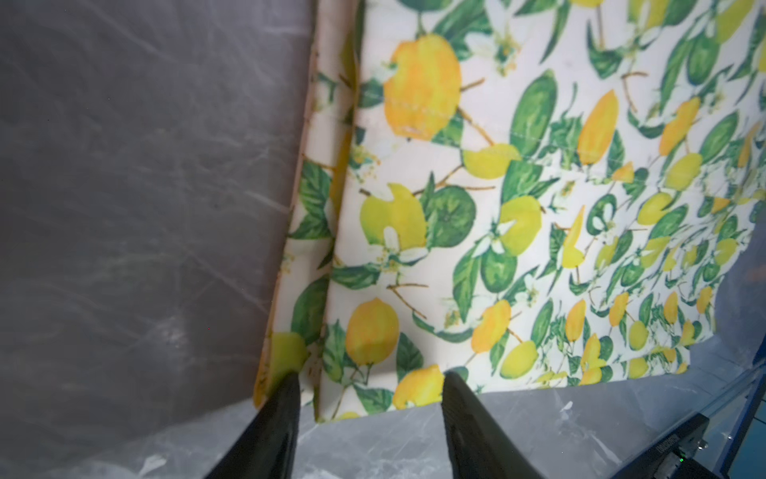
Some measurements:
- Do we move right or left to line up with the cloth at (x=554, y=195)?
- The answer is right.
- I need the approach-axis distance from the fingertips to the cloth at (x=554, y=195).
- Close to 0.042 metres.
